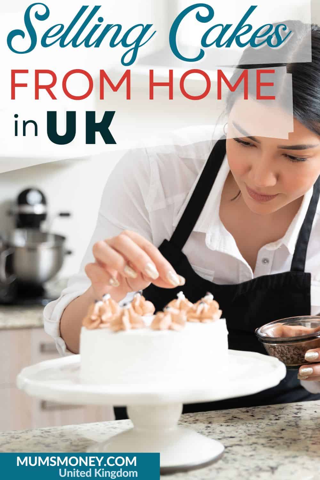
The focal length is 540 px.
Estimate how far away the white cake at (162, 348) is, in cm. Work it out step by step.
Opposite edges: (79, 354), (227, 347)
Physical size ≈ 20.5 cm
Size in pixels = √((227 - 79)² + (354 - 347)²) = 148 px
Depth = focal length · physical size / size in pixels = 540 · 20.5 / 148 = 74.8 cm
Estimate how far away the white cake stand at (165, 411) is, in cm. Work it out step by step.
Opposite edges: (16, 382), (284, 377)
Physical size ≈ 38.3 cm
Size in pixels = √((284 - 16)² + (382 - 377)²) = 268 px
Depth = focal length · physical size / size in pixels = 540 · 38.3 / 268 = 77.2 cm
